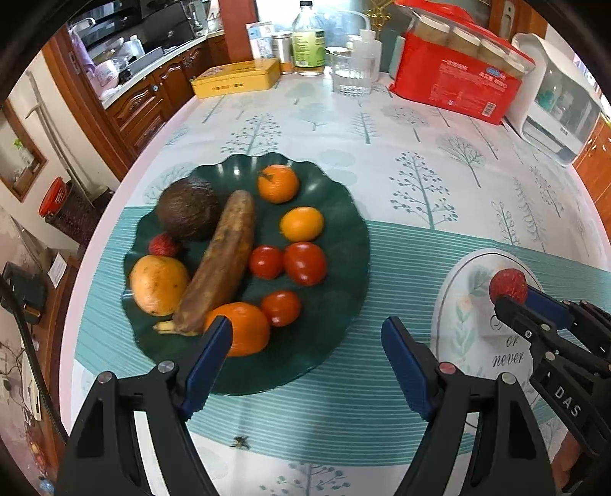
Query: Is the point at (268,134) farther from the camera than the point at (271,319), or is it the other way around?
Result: I think the point at (268,134).
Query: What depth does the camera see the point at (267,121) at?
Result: Depth: 0.324 metres.
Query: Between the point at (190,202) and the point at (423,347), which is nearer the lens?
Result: Looks like the point at (423,347).
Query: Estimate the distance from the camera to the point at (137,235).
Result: It's roughly 0.209 metres from the lens.
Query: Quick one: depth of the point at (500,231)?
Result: It's about 0.218 metres away.
